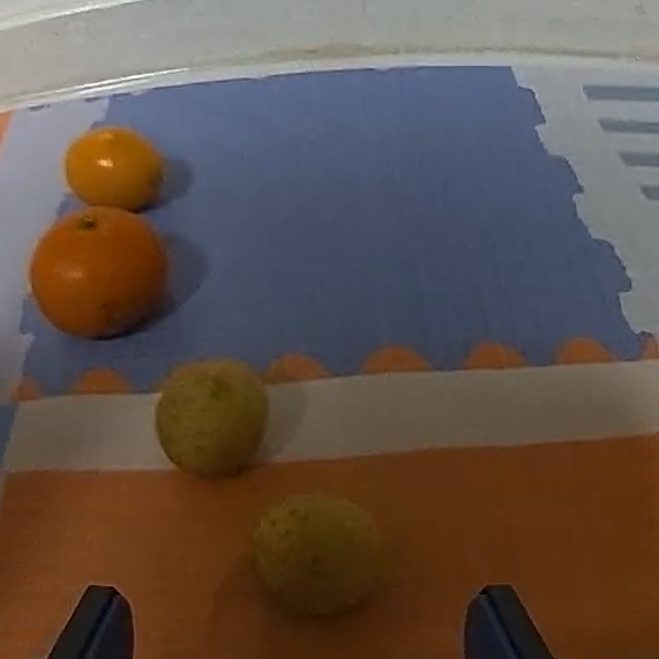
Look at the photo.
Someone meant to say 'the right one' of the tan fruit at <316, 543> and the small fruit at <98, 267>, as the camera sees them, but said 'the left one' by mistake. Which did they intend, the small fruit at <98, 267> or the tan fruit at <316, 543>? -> The tan fruit.
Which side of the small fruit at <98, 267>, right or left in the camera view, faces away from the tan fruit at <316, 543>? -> Left.
